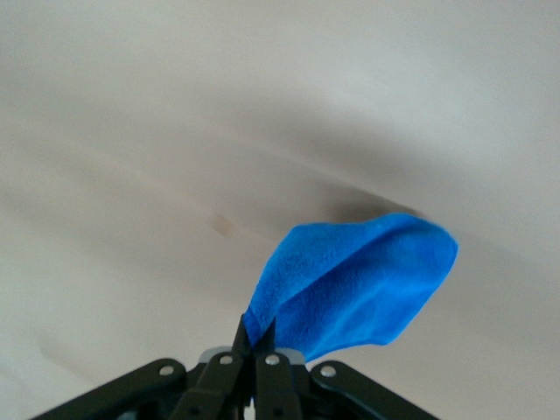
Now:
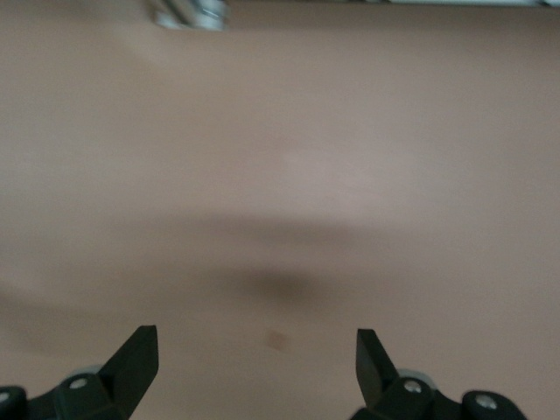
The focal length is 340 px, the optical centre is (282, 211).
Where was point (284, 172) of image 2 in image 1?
[276, 44]
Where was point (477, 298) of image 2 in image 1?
hidden
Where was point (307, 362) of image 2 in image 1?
[247, 255]
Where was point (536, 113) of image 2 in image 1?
out of view
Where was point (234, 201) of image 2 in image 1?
[212, 64]
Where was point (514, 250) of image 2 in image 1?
[503, 213]
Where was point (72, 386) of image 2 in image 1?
on the gripper
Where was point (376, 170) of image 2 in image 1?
[383, 71]
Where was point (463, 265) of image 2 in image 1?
[439, 211]
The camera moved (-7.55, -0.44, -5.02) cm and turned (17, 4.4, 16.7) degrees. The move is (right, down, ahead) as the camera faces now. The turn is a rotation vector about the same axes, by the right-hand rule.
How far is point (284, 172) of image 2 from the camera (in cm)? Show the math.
In image 1: (276, 44)
Lens distortion: small
Without the rotation = (276, 44) rotated by (-17, -4.4, -16.7) degrees = (222, 165)
Disparity in x = 222 - 284 = -62 px
Pixels from centre = 222 - 282 = -60 px
Depth = (focal length * move right - pixels from centre * move ahead) / disparity = (340 * (-7.55) - (-60) * (-5.02)) / (-62) = (-2567 - 301.2) / (-62) = -2868.2 / (-62) = 46.3 cm
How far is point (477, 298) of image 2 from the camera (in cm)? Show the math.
In image 1: hidden, so can't triangulate
Depth ~ 43.1 cm
